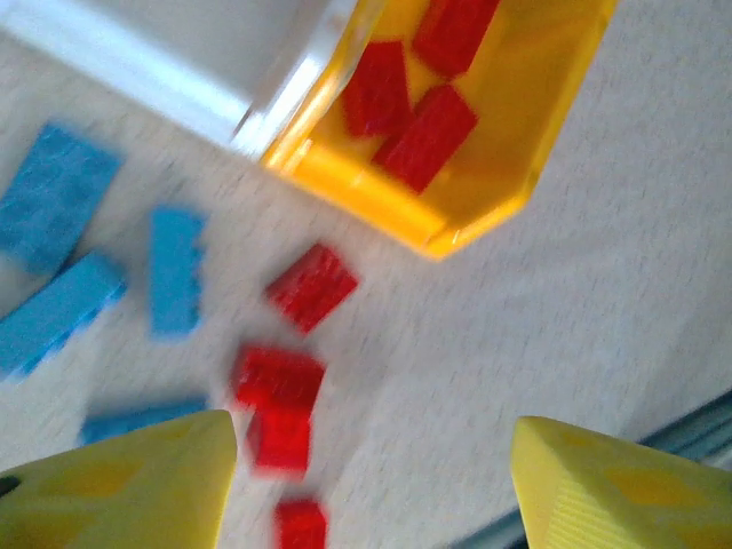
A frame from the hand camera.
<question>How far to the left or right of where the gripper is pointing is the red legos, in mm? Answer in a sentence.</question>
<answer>The side offset from the fingertips to the red legos works out to 53 mm to the left.</answer>
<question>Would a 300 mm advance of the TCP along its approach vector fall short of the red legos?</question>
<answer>no</answer>
